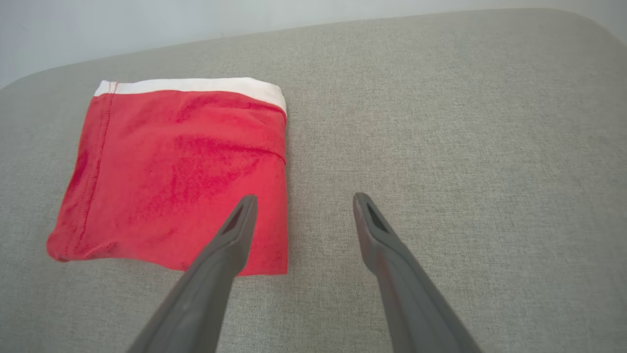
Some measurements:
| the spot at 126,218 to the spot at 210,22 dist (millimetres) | 499 |
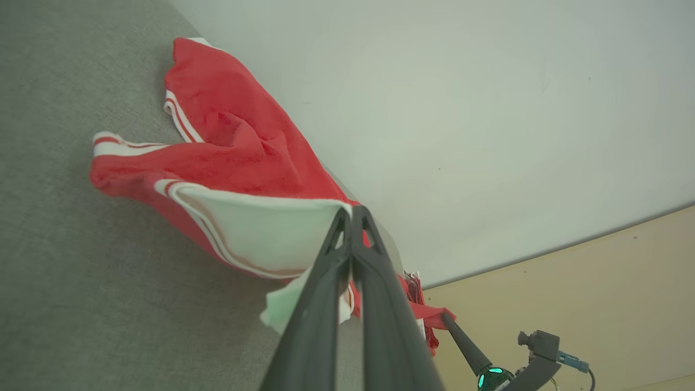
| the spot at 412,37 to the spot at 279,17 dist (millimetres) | 260 |
